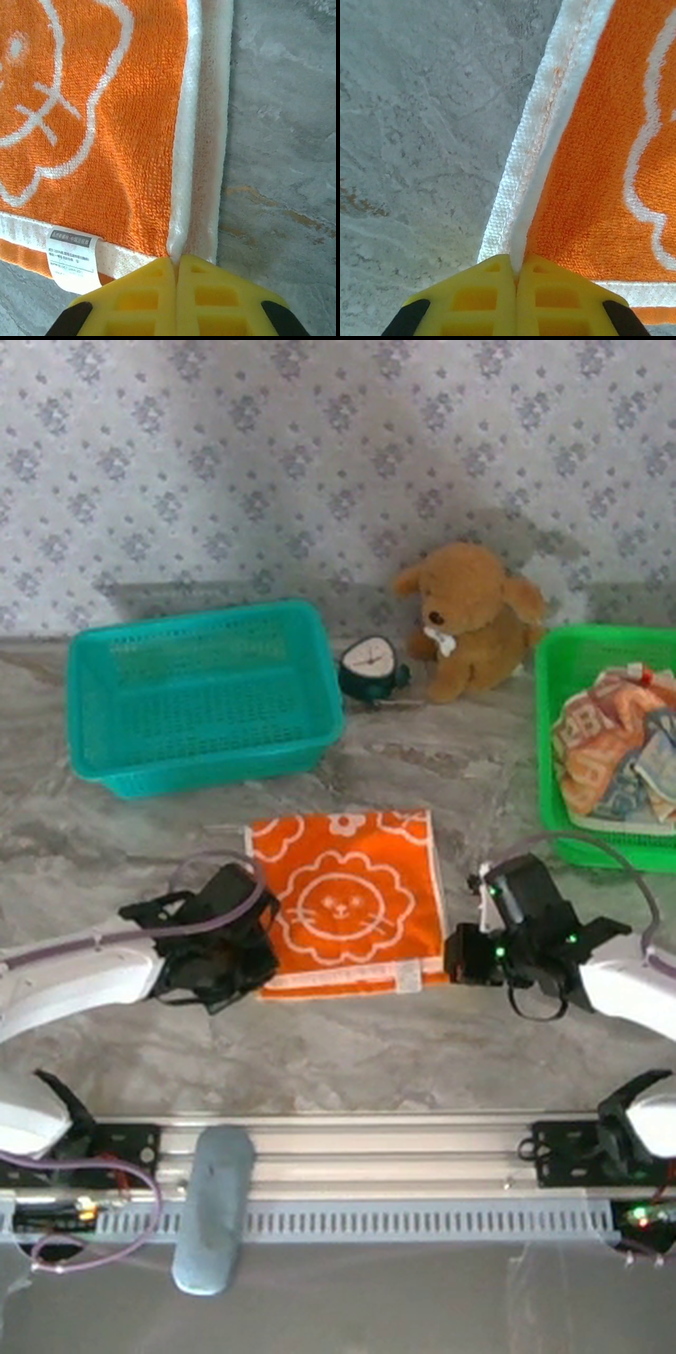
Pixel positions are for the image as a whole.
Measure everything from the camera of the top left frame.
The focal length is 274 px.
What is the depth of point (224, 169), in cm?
10.3
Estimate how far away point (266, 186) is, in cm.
9.6
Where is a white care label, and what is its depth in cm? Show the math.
Location: (74, 258)
Opposite edges: (70, 230), (75, 293)
Apparent span = √((75 - 70)² + (293 - 230)²) = 63 px
True span ≈ 3.0 cm
Distance = focal length × true span / apparent span = 274 × 3.0 / 63 = 13.0 cm
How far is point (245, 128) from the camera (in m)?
0.098
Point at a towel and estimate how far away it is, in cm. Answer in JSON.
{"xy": [88, 140], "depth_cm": 12.3}
